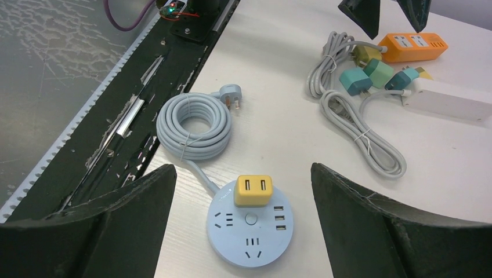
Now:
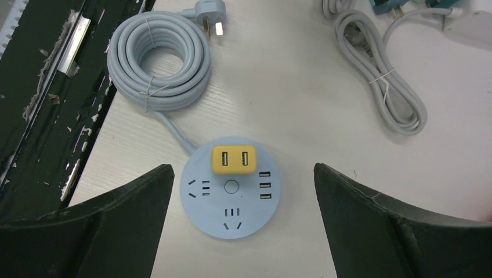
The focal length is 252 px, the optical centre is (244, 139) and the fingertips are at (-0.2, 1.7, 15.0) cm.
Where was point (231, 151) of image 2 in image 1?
[252, 179]
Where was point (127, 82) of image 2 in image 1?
[171, 136]
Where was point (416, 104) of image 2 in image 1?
[395, 153]
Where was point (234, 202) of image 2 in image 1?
[253, 232]
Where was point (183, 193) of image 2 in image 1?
[209, 223]
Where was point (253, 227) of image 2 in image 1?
[272, 256]
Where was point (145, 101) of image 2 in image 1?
[182, 150]
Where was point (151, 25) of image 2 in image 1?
[190, 100]
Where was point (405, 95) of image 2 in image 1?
[385, 147]
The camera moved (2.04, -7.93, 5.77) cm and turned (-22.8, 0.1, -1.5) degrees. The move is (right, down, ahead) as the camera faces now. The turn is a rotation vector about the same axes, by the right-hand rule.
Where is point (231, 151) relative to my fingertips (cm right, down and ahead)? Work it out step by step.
In image 1: (252, 179)
Lens distortion: small
With the camera's turn undone = (252, 179) rotated by (22.8, -0.1, 1.5) degrees = (252, 77)
Parallax in y = 77 - 151 = -74 px
Pixels from centre = 77 - 139 = -62 px
Depth = (focal length × move down - pixels from centre × move ahead) / parallax = (252 × (-7.93) - (-62) × 5.77) / (-74) = (-1998.36 - (-357.74)) / (-74) = -1640.62 / (-74) = 22.2 cm
Right of the camera = (x - centre x) × depth / focal length = (231 - 244) × 22.2 / 252 = -1.1 cm
Down from the camera = (y - centre y) × depth / focal length = (151 - 139) × 22.2 / 252 = 1.1 cm
Offset = (right, down, depth) - fingertips = (-1.1, 1.1, 22.2) - (-0.2, 1.7, 15.0) = (-0.9, -0.6, 7.2) cm
Would the fingertips close on that exact spot? no
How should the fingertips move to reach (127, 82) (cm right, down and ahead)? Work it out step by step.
In image 1: (171, 136)
Lens distortion: small
With the camera's turn undone = (171, 136) rotated by (22.8, -0.1, 1.5) degrees = (165, 27)
Parallax in y = 27 - 82 = -55 px
Pixels from centre = 27 - 139 = -112 px
Depth = (focal length × move down - pixels from centre × move ahead) / parallax = (252 × (-7.93) - (-112) × 5.77) / (-55) = (-1998.36 - (-646.24)) / (-55) = -1352.12 / (-55) = 24.6 cm
Right of the camera = (x - centre x) × depth / focal length = (127 - 244) × 24.6 / 252 = -11.4 cm
Down from the camera = (y - centre y) × depth / focal length = (82 - 139) × 24.6 / 252 = -5.6 cm
Offset = (right, down, depth) - fingertips = (-11.4, -5.6, 24.6) - (-0.2, 1.7, 15.0) = (-11.2, -7.3, 9.6) cm
Would the fingertips close on that exact spot? no
